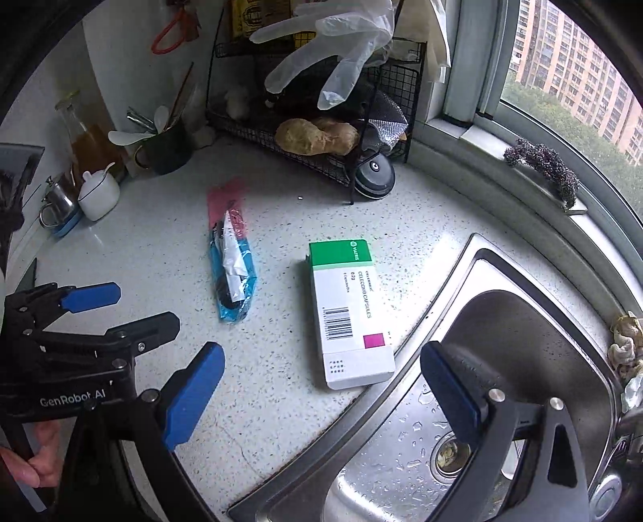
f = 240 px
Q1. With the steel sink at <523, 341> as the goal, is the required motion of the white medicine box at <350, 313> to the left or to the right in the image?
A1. right

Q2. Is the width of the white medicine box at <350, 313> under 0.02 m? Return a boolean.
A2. false

